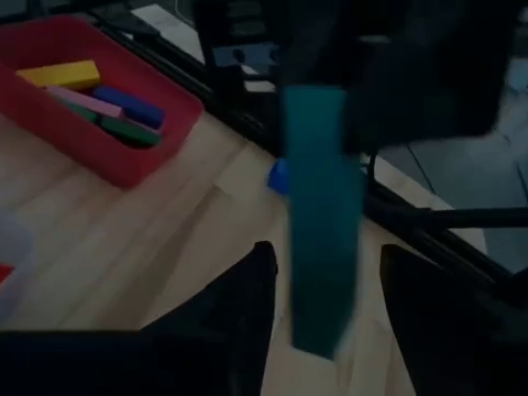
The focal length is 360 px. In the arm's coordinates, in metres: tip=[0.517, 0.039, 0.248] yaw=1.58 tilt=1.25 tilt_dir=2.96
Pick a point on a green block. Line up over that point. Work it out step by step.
Green block: pixel (133, 135)
Spot straight below the gripper: below the picture
Error right in the picture ≈ -0.113 m
Error up in the picture ≈ 0.264 m
Picture right, in the arm's axes = (cos(yaw), sin(yaw)) = (cos(1.58), sin(1.58)) = (-0.009, 1.000)
Picture up, in the arm's axes = (-sin(yaw), cos(yaw)) = (-1.000, -0.009)
Move = error right * picture right + error up * picture up = -0.113 * (-0.009, 1.000) + 0.264 * (-1.000, -0.009) = (-0.263, -0.115) m
New position = tip + move = (0.517, 0.039) + (-0.263, -0.115) = (0.254, -0.076) m
Distance to move = sqrt((-0.263)^2 + (-0.115)^2) = 0.287 m
Lined up already (within 0.02 m)? 0.287 >= 0.02, so no
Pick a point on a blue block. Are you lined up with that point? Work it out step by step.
Blue block: pixel (140, 111)
Spot straight below the gripper: below the picture
Error right in the picture ≈ -0.119 m
Error up in the picture ≈ 0.300 m
Picture right, in the arm's axes = (cos(yaw), sin(yaw)) = (cos(1.58), sin(1.58)) = (-0.009, 1.000)
Picture up, in the arm's axes = (-sin(yaw), cos(yaw)) = (-1.000, -0.009)
Move = error right * picture right + error up * picture up = -0.119 * (-0.009, 1.000) + 0.300 * (-1.000, -0.009) = (-0.299, -0.122) m
New position = tip + move = (0.517, 0.039) + (-0.299, -0.122) = (0.218, -0.083) m
Distance to move = sqrt((-0.299)^2 + (-0.122)^2) = 0.323 m
Lined up (within 0.02 m)? 0.323 >= 0.02, so no
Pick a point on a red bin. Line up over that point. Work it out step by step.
Red bin: pixel (52, 40)
Spot straight below the gripper: below the picture
Error right in the picture ≈ -0.231 m
Error up in the picture ≈ 0.336 m
Picture right, in the arm's axes = (cos(yaw), sin(yaw)) = (cos(1.58), sin(1.58)) = (-0.009, 1.000)
Picture up, in the arm's axes = (-sin(yaw), cos(yaw)) = (-1.000, -0.009)
Move = error right * picture right + error up * picture up = -0.231 * (-0.009, 1.000) + 0.336 * (-1.000, -0.009) = (-0.334, -0.234) m
New position = tip + move = (0.517, 0.039) + (-0.334, -0.234) = (0.183, -0.195) m
Distance to move = sqrt((-0.334)^2 + (-0.234)^2) = 0.408 m
Lined up already (within 0.02 m)? 0.408 >= 0.02, so no
